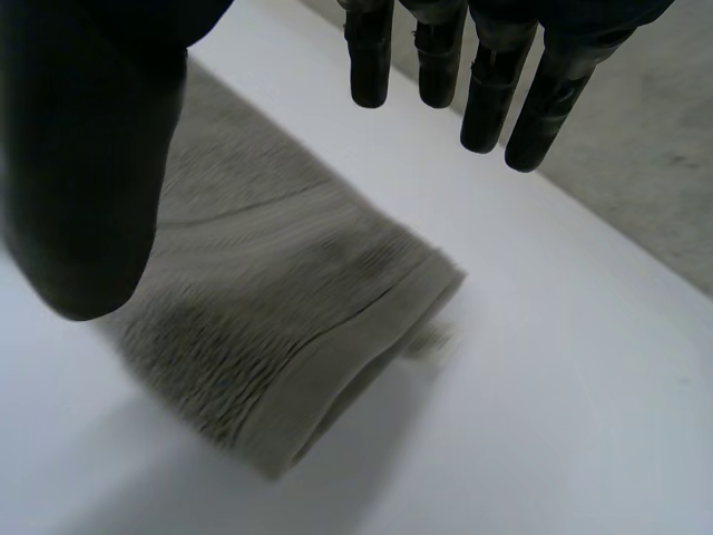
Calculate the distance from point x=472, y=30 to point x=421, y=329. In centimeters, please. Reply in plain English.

Estimated: 48.3 cm.

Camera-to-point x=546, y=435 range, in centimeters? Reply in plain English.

I'd estimate 30.9 cm.

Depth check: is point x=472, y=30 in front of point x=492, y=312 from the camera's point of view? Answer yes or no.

No.

